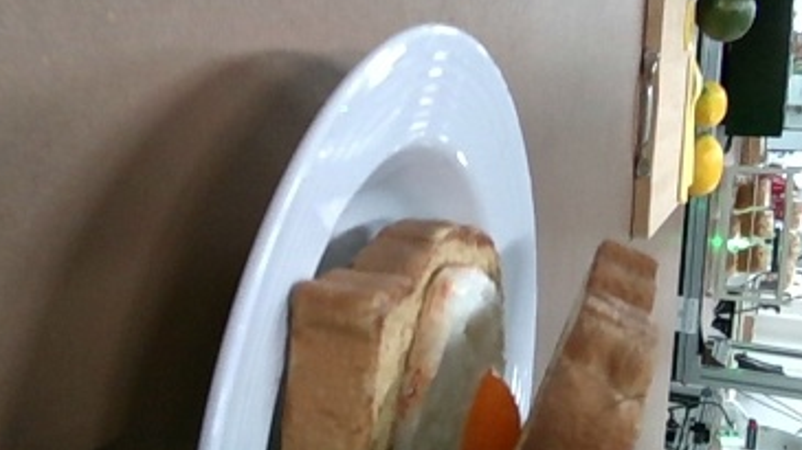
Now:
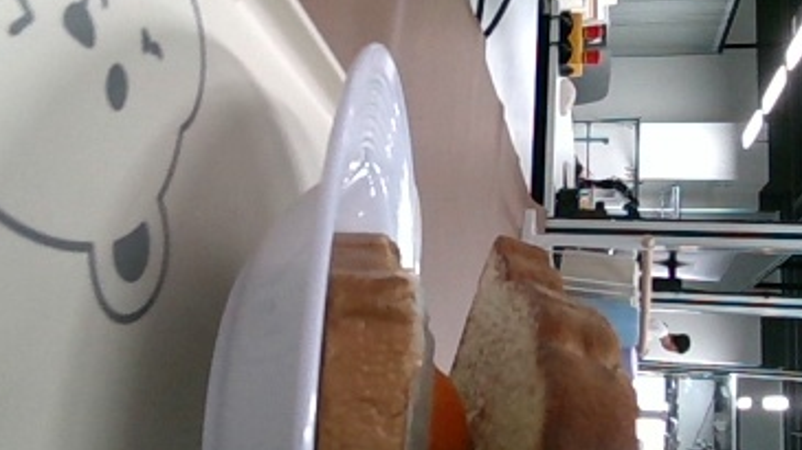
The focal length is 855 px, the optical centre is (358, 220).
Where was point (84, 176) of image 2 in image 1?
out of view
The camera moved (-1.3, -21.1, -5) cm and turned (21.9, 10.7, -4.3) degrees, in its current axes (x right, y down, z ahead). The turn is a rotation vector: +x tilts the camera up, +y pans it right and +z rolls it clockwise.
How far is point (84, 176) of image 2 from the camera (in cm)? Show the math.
Same point in image 1: out of view, so can't triangulate
Depth ~ 18.2 cm
